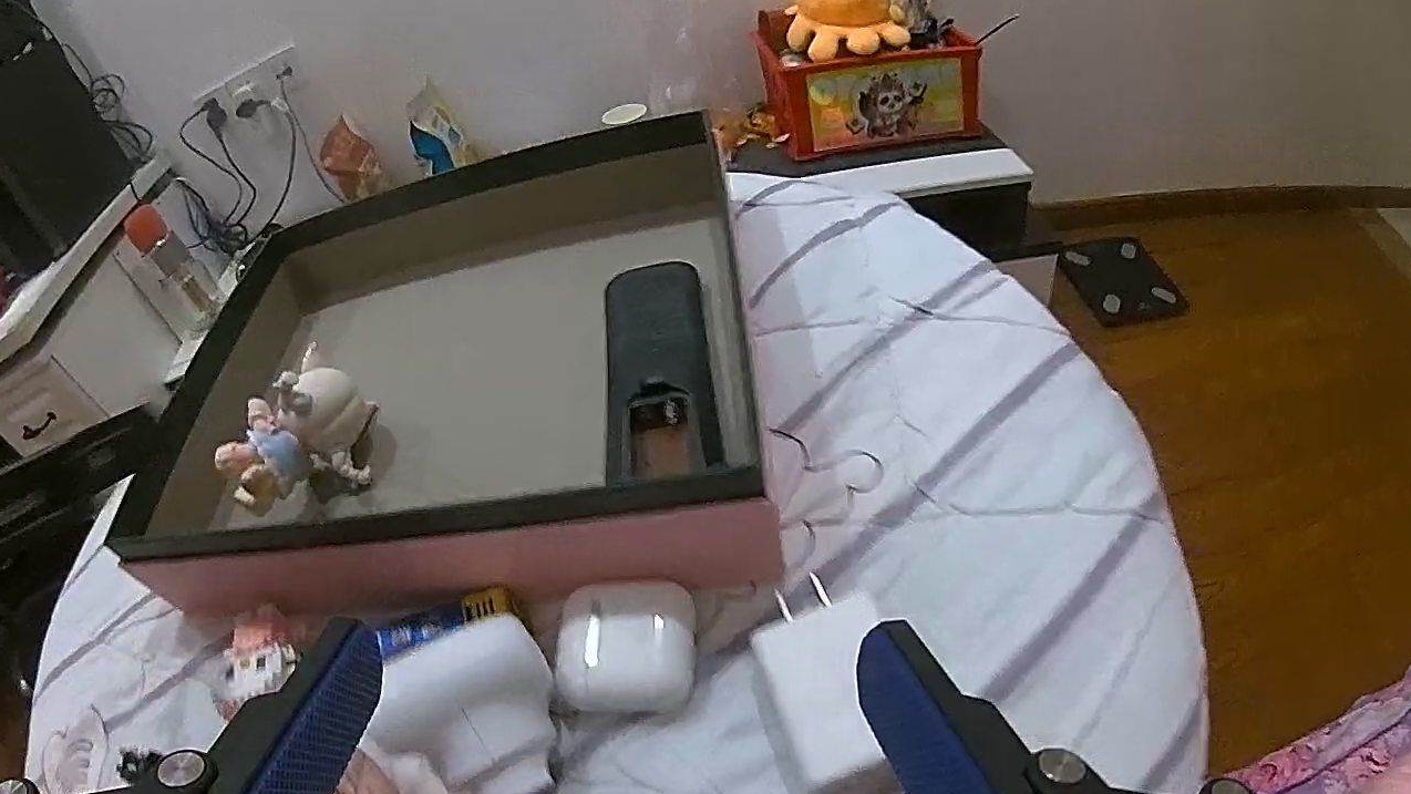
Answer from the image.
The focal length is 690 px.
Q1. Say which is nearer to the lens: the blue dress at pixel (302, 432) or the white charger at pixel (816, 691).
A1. The white charger

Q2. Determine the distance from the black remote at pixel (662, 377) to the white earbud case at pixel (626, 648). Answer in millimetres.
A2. 109 mm

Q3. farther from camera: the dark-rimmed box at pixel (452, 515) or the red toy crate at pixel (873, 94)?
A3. The red toy crate

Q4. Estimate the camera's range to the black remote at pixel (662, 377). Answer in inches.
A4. 10.3 in

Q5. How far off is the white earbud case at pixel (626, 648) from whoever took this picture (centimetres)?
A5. 19.9 cm

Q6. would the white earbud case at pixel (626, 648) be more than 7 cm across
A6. No

